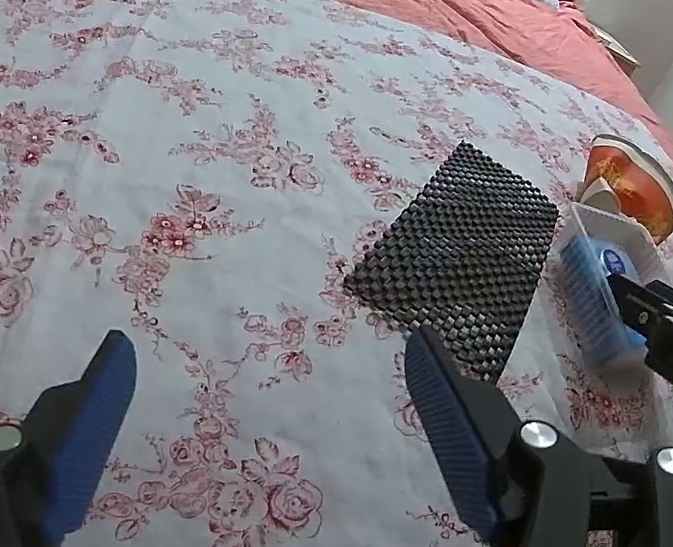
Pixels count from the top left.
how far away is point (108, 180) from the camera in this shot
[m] 0.185
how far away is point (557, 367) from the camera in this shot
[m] 0.207
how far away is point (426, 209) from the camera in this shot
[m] 0.241
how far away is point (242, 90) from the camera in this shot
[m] 0.255
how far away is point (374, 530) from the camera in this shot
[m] 0.139
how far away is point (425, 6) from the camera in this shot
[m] 1.264
